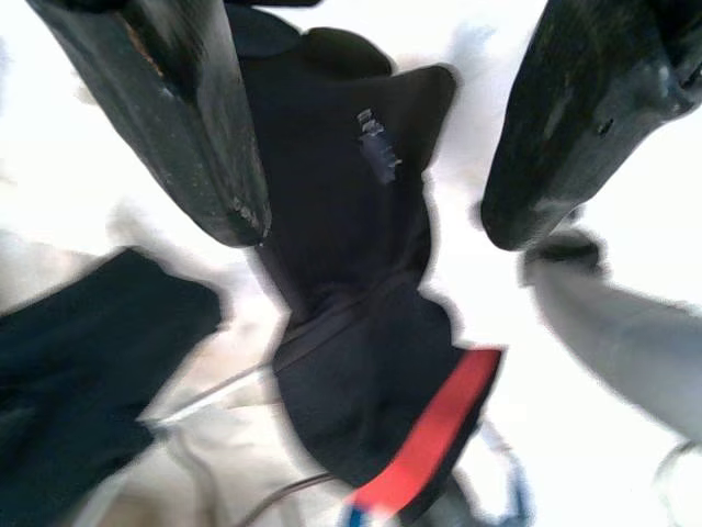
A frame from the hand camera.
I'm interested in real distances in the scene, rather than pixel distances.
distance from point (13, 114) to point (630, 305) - 103.2 centimetres
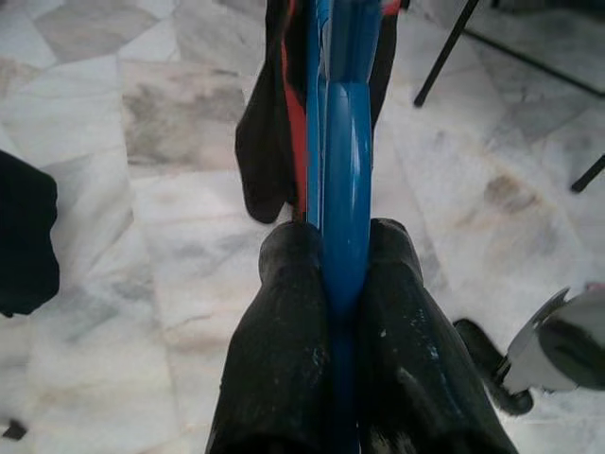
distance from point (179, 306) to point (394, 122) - 64.8 centimetres
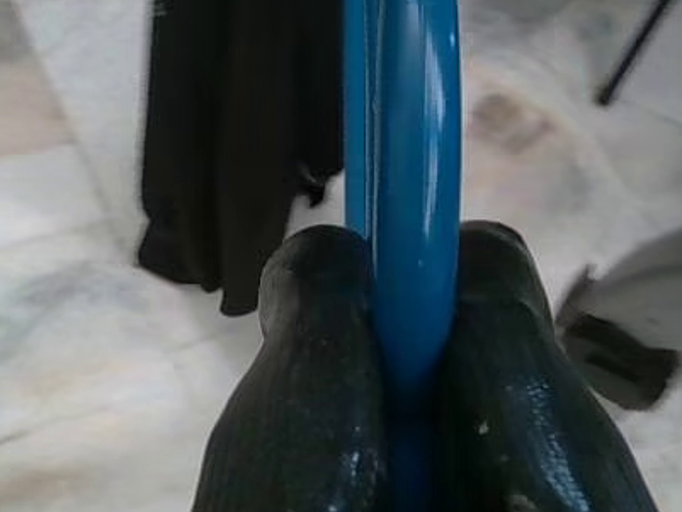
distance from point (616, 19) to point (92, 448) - 89.9 centimetres
